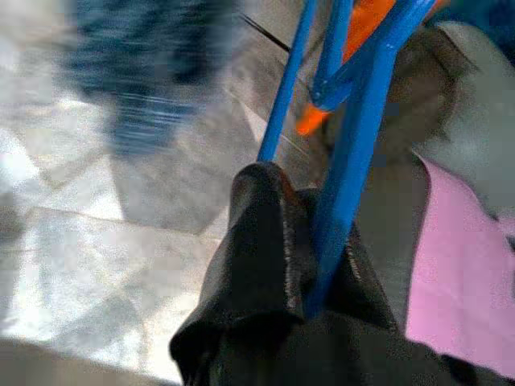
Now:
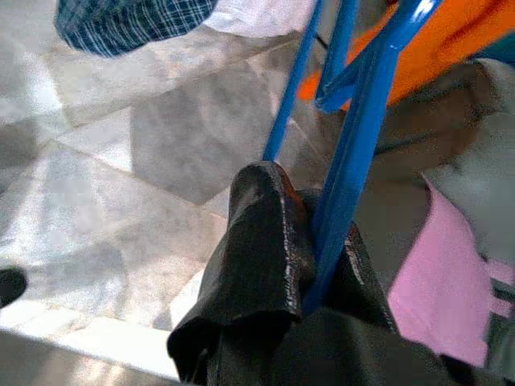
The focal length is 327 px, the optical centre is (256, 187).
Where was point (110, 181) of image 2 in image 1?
[104, 233]
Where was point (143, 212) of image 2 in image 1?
[144, 256]
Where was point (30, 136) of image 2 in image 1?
[12, 209]
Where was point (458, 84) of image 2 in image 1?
[424, 53]
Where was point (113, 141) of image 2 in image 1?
[99, 192]
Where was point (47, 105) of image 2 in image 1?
[23, 173]
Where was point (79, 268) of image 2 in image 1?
[92, 330]
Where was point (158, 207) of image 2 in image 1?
[158, 247]
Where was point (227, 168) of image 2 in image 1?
[218, 190]
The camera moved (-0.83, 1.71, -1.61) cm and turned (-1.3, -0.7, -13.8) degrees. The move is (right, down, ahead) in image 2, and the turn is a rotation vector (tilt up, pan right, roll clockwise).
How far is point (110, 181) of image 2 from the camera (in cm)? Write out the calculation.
Same point in image 1: (104, 233)
Lens distortion: small
Without the rotation = (104, 233) rotated by (1.3, 0.7, 13.8) degrees = (103, 189)
Disparity in y = 189 − 181 = 8 px, too small to triangulate
Estimated depth ≈ 73.8 cm
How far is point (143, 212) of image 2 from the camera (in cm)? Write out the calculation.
Same point in image 1: (144, 256)
Lens distortion: small
Without the rotation = (144, 256) rotated by (1.3, 0.7, 13.8) degrees = (137, 220)
Disparity in y = 220 − 212 = 8 px, too small to triangulate
Estimated depth ≈ 73.4 cm
